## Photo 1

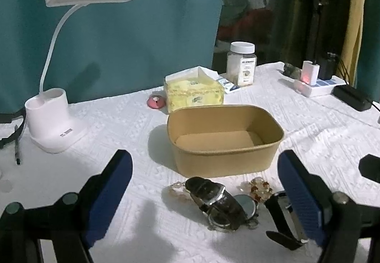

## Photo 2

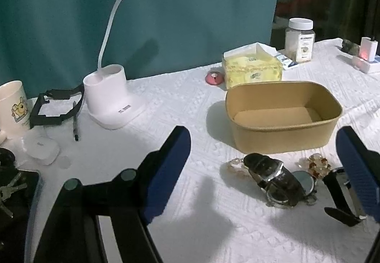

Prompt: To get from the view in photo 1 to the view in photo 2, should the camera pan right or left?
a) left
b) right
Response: a)

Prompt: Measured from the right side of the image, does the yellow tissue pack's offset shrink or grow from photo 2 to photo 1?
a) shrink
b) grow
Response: b)

